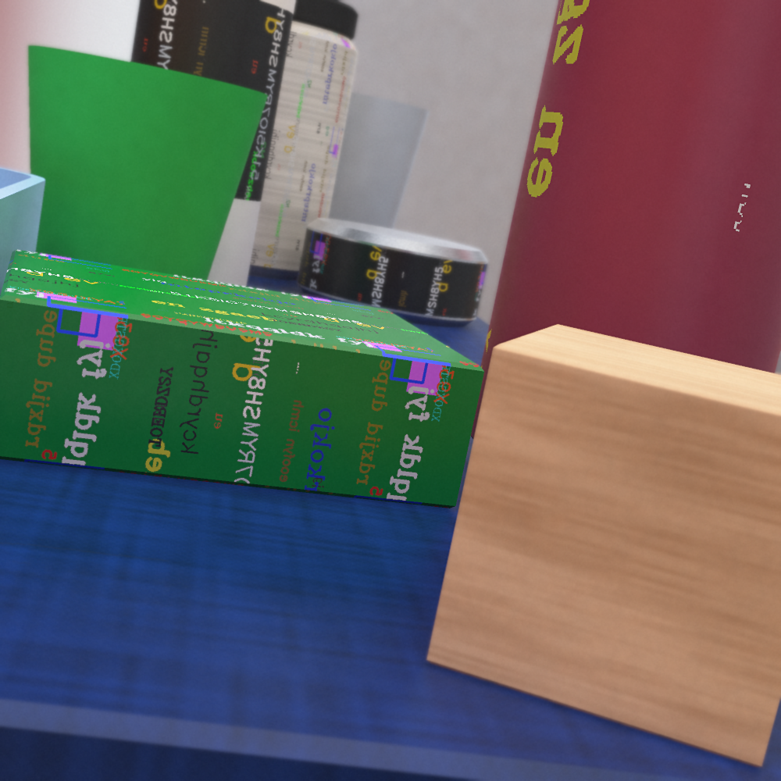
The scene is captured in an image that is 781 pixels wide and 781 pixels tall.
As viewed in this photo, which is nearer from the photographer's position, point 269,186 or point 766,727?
point 766,727

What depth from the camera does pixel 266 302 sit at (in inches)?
10.11

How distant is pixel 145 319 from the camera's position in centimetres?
20.6

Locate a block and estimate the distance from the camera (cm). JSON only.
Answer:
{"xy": [623, 539], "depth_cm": 14.5}

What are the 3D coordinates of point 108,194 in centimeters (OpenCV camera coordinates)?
(-8.8, -6.1, 36.8)

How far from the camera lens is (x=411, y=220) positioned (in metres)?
4.771

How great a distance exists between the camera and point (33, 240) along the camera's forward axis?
338 mm

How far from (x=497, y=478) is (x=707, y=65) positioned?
0.401 feet

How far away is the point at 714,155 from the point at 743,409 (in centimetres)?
11.0

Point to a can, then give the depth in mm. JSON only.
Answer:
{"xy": [393, 272], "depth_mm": 503}

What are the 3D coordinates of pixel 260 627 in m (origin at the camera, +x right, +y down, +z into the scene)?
(-0.017, 0.031, 0.156)

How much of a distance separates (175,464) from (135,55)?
0.946 ft

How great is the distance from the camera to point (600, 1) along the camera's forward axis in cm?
24.2

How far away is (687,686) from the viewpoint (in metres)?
0.144

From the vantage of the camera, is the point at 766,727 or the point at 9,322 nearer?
the point at 766,727

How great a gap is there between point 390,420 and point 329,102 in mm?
375

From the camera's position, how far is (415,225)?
15.582 ft

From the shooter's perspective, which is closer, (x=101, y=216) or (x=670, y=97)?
(x=670, y=97)

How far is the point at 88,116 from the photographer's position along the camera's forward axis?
1.186 feet
